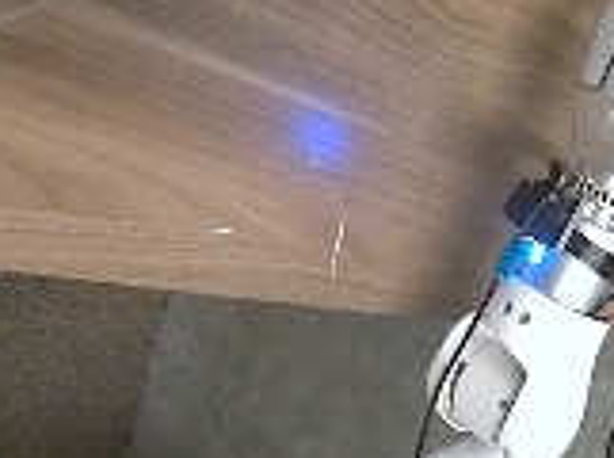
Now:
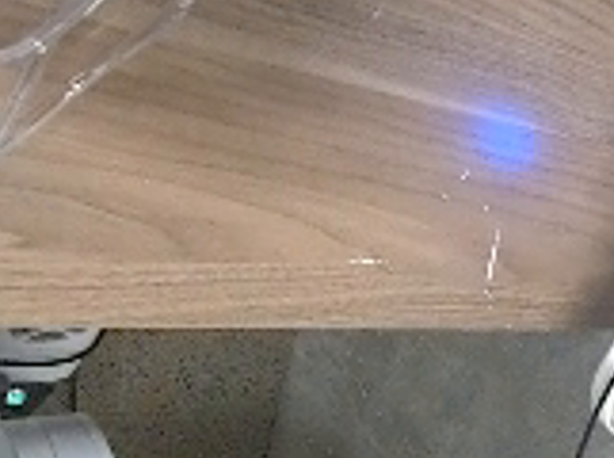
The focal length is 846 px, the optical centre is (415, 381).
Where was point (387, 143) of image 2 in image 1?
[243, 125]
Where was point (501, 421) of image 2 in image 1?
[354, 433]
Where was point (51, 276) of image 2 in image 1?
out of view
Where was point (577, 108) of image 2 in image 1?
[413, 114]
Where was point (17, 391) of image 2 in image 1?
out of view
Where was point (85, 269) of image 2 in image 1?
out of view
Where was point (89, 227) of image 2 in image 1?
out of view
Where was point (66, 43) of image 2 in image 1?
out of view
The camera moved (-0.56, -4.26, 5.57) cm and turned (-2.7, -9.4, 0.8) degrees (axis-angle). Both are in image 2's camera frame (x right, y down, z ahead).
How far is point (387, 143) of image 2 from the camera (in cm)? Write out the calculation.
Same point in image 1: (243, 125)
Lens distortion: small, but non-square pixels can throw off triangulation
Depth by eye ~ 38.6 cm
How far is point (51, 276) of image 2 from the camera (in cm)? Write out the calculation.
Same point in image 1: out of view, so can't triangulate
Depth by eye ~ 31.8 cm
